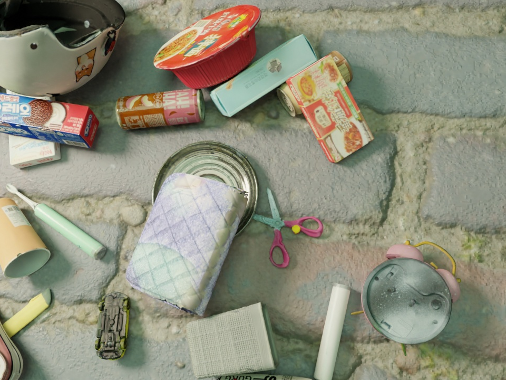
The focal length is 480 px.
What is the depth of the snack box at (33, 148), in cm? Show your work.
Edge pixels: (39, 97), (39, 164)
Real size ≈ 12.3 cm
Size in the image = 164 − 97 = 67 px
Distance from the camera = focal length × real size ÷ size in the image = 480 × 12.3 ÷ 67 = 88.1 cm
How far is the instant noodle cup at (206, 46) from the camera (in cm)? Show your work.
Edge pixels: (156, 68), (258, 7)
Real size ≈ 19.7 cm
Size in the image = √((258 − 156)² + (68 − 7)²) = 119 px
Distance from the camera = focal length × real size ÷ size in the image = 480 × 19.7 ÷ 119 = 79.5 cm
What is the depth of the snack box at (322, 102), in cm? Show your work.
Edge pixels: (305, 68), (355, 151)
Real size ≈ 15.4 cm
Size in the image = √((355 − 305)² + (151 − 68)²) = 97 px
Distance from the camera = focal length × real size ÷ size in the image = 480 × 15.4 ÷ 97 = 76.2 cm
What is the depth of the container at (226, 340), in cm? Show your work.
Edge pixels: (189, 352), (271, 335)
Real size ≈ 12.1 cm
Size in the image = √((271 − 189)² + (352 − 335)²) = 84 px
Distance from the camera = focal length × real size ÷ size in the image = 480 × 12.1 ÷ 84 = 69.1 cm
